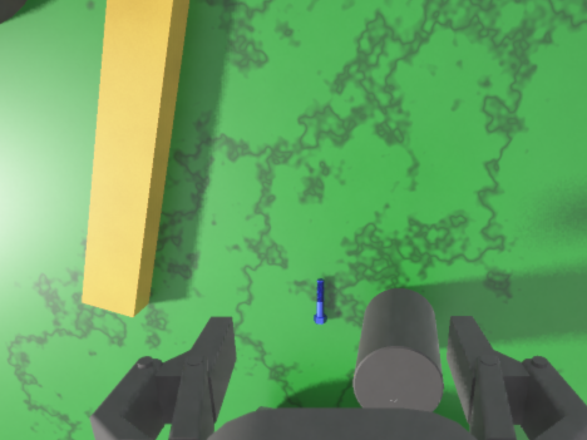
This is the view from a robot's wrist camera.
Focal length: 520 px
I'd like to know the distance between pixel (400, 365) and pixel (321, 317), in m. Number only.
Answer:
0.071
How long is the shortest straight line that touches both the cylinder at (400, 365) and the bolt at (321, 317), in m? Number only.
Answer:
0.019
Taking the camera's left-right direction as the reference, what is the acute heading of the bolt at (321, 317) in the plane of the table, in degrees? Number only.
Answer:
90
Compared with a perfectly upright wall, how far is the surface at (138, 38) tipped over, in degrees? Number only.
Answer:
90
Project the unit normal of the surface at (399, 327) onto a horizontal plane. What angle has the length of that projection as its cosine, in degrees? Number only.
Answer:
0
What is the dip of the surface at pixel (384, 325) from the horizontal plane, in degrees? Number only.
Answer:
90
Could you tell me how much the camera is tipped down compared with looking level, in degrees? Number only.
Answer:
71
